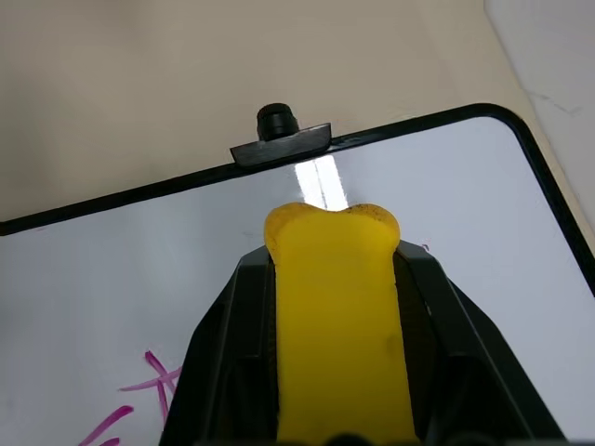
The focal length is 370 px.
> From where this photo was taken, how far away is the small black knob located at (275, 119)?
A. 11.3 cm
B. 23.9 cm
A
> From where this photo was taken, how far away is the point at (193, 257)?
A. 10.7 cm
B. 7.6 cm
A
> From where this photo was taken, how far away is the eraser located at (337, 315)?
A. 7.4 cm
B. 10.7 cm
A
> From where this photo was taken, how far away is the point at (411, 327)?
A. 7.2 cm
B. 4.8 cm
A
